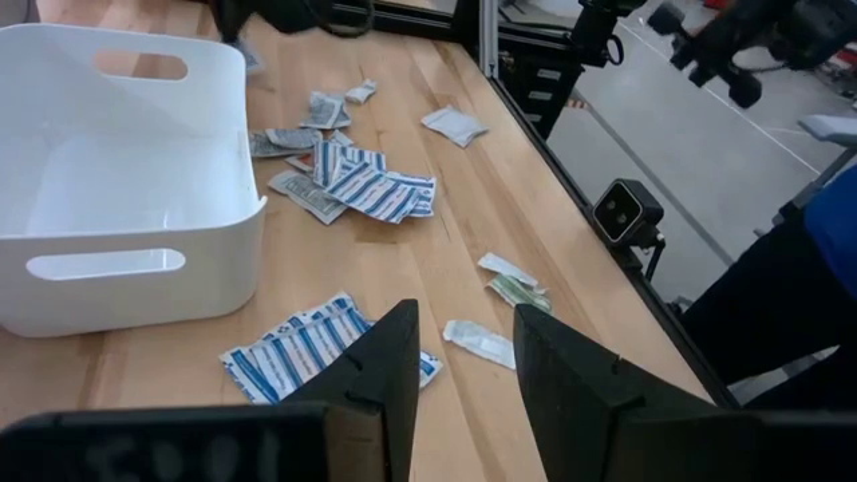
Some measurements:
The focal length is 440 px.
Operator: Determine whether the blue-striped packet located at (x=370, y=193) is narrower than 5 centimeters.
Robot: no
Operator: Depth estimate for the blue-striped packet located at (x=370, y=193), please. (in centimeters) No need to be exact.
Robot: 35
